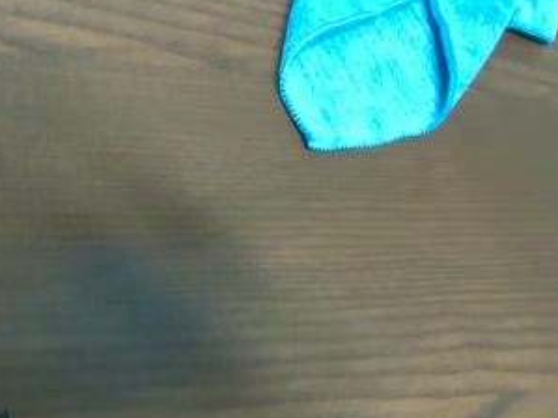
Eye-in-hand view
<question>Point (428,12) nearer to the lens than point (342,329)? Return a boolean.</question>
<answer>False</answer>
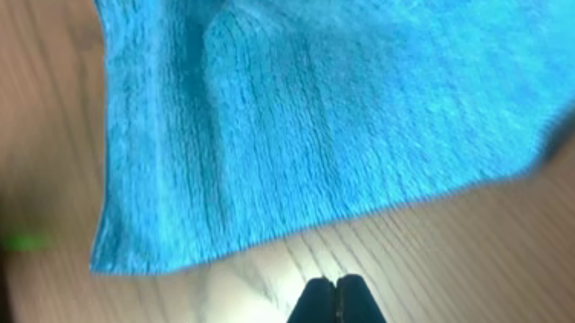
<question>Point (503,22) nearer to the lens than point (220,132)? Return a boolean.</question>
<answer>True</answer>
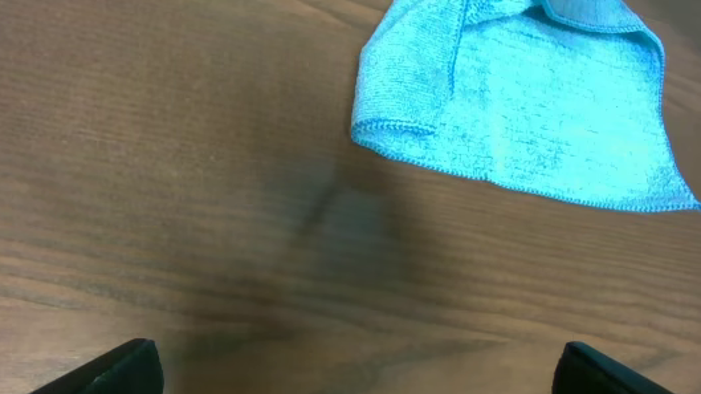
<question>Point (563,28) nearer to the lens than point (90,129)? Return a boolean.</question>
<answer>False</answer>
